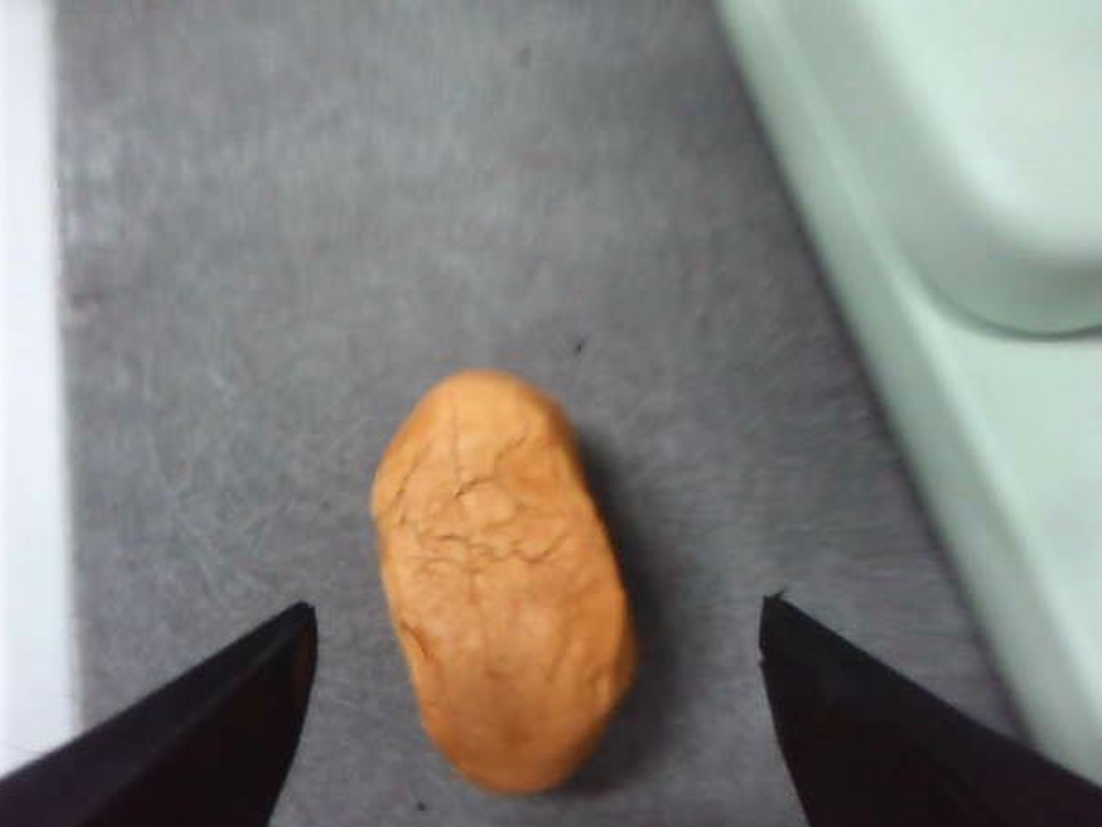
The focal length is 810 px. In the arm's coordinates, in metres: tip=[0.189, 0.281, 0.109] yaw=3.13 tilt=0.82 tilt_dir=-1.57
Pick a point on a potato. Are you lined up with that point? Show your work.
Potato: pixel (502, 576)
Spot straight below the gripper: (543, 669)
Error right in the image: about -0.009 m
Error up in the image: about 0.018 m
Image right, in the arm's axes = (cos(yaw), sin(yaw)) = (cos(3.13), sin(3.13)) = (-1.000, 0.012)
Image up, in the arm's axes = (-sin(yaw), cos(yaw)) = (-0.012, -1.000)
Move = error right * image right + error up * image up = -0.009 * (-1.000, 0.012) + 0.018 * (-0.012, -1.000) = (0.009, -0.018) m
New position = tip + move = (0.189, 0.281) + (0.009, -0.018) = (0.198, 0.263) m
Distance to move = sqrt(0.009^2 + (-0.018)^2) = 0.02012 m
Lined up (within 0.02 m)? 0.02012 >= 0.02, so no
